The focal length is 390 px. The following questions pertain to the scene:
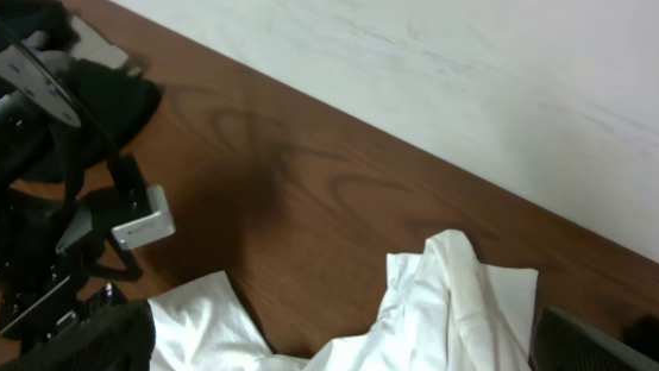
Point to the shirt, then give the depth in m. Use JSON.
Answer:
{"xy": [454, 291], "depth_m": 0.358}

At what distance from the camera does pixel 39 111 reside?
230mm

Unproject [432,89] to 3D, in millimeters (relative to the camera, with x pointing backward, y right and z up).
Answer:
(-422, 113, 105)

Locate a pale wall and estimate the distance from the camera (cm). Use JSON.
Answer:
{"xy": [503, 77], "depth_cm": 36.1}

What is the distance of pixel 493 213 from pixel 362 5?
10.87 inches

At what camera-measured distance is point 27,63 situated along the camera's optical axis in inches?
9.01

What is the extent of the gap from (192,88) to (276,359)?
407 mm

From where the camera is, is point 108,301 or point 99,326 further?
point 108,301

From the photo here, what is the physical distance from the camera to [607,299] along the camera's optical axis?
1.283 feet

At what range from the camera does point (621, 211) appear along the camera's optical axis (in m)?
0.389

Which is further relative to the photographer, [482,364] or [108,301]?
[482,364]

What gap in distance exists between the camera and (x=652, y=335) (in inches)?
14.09

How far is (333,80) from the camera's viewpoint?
50.9 cm

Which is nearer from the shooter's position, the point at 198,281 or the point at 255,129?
the point at 198,281

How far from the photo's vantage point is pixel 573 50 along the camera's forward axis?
1.006ft

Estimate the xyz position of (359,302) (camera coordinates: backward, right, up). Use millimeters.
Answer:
(-399, 32, -122)

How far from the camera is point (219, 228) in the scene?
451 mm

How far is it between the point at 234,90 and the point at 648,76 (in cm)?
48.1

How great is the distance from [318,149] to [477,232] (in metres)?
0.223
